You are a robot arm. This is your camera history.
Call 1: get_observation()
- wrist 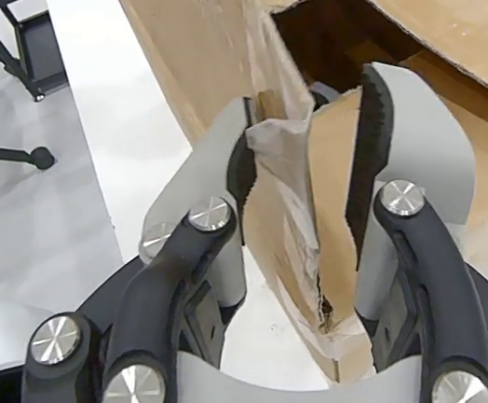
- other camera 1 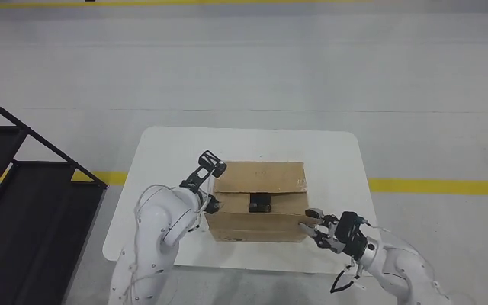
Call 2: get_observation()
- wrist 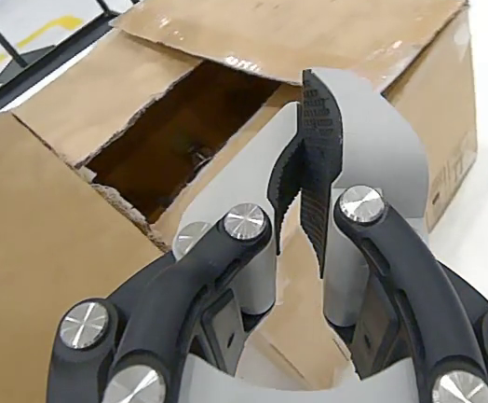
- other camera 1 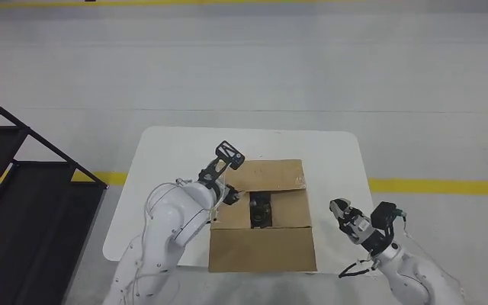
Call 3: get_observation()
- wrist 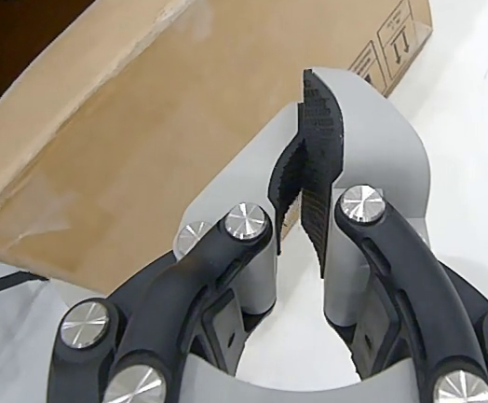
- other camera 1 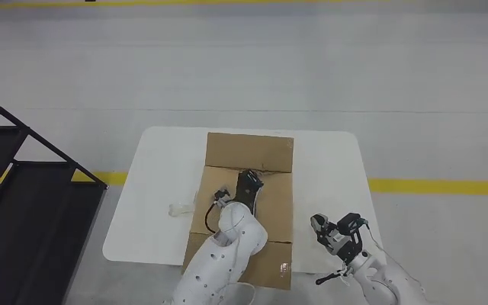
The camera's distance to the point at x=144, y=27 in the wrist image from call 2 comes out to 40 cm.
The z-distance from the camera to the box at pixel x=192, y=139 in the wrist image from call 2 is 50 cm.
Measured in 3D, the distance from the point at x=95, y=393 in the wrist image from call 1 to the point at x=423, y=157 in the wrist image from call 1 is 7 cm.
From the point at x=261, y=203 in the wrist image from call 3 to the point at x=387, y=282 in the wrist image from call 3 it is 3 cm.
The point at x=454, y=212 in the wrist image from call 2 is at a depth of 36 cm.
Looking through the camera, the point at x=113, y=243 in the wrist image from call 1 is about 112 cm away.
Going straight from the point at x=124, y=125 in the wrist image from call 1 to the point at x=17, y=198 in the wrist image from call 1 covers 89 cm.
